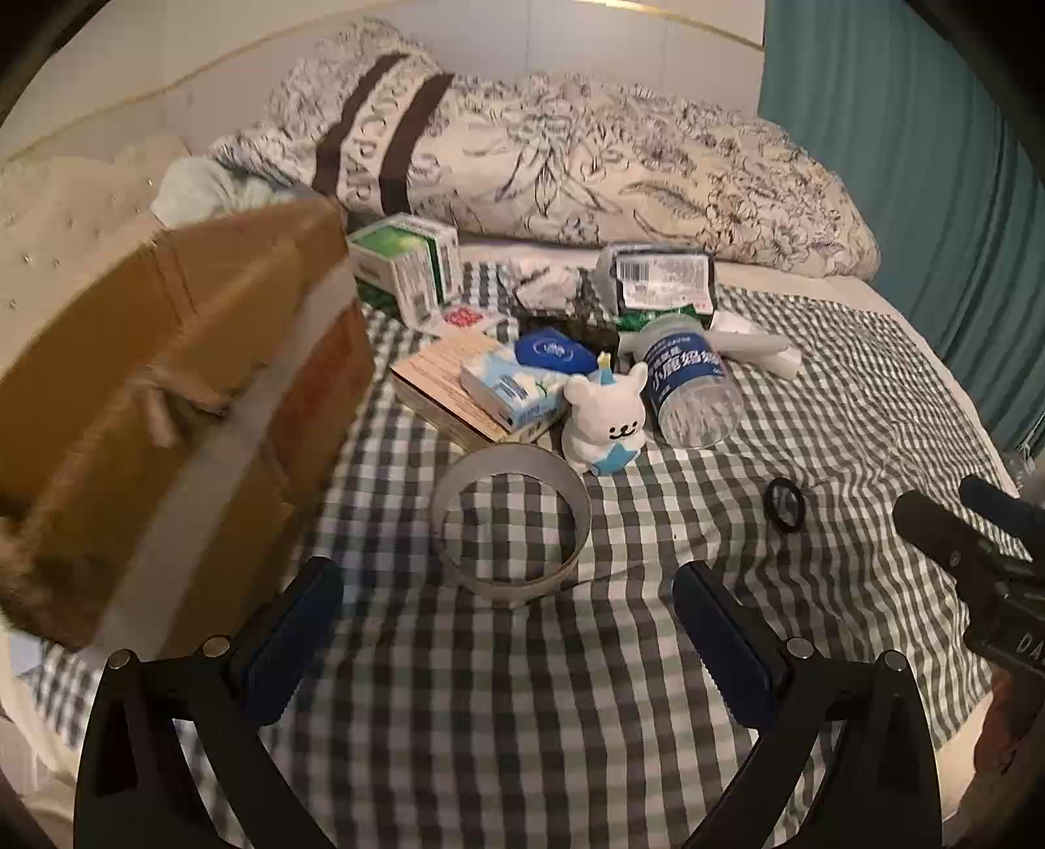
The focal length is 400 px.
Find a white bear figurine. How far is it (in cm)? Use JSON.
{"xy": [604, 434], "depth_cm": 21.9}
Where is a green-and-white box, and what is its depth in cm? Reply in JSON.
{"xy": [404, 255], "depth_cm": 31.1}
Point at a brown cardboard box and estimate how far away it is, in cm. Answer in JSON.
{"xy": [197, 434], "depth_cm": 10.8}
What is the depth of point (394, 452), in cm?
25.3
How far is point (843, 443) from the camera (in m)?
0.260
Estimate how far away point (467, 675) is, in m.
0.161
